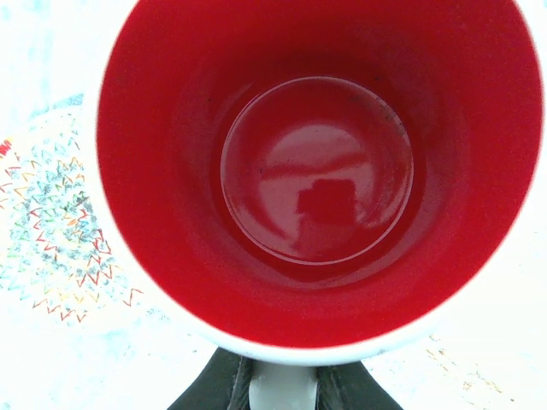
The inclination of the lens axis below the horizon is 82 deg.
